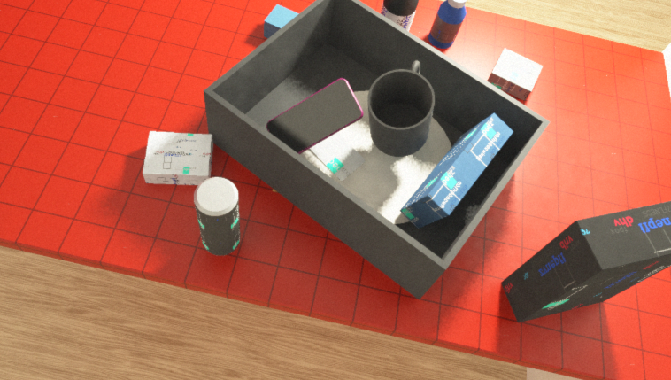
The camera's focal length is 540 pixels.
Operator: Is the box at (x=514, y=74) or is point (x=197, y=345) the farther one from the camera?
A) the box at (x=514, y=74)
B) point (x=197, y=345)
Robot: B
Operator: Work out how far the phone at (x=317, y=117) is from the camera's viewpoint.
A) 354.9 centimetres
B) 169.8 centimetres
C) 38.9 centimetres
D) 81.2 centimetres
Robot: D
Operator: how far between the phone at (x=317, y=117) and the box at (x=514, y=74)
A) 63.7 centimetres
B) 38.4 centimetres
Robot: B
